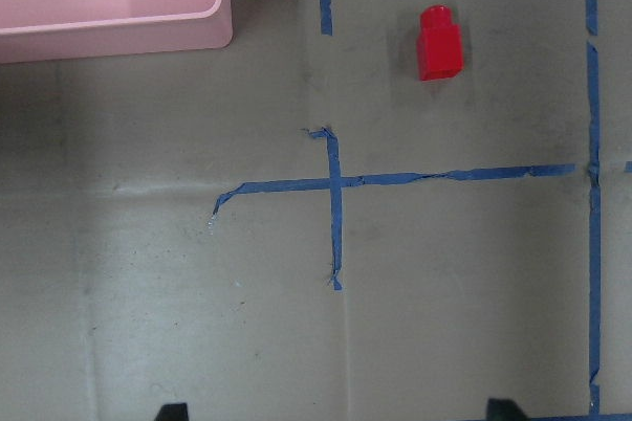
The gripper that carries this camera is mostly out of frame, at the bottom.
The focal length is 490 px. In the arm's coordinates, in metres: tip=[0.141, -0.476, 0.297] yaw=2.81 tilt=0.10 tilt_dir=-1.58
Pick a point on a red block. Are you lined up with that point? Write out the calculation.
Red block: at (439, 40)
Where the gripper would land: (323, 292)
Error right in the image ≈ 0.103 m
Error up in the image ≈ 0.218 m
Image right, in the arm's axes = (cos(yaw), sin(yaw)) = (cos(2.81), sin(2.81)) = (-0.946, 0.326)
Image up, in the arm's axes = (-sin(yaw), cos(yaw)) = (-0.326, -0.946)
Move = error right · image right + error up · image up = 0.103 · (-0.946, 0.326) + 0.218 · (-0.326, -0.946) = (-0.169, -0.173) m
New position = tip + move = (0.141, -0.476) + (-0.169, -0.173) = (-0.028, -0.649) m
Distance to move = √((-0.169)² + (-0.173)²) = 0.242 m
Lined up (within 0.02 m)? 0.242 ≥ 0.02, so no
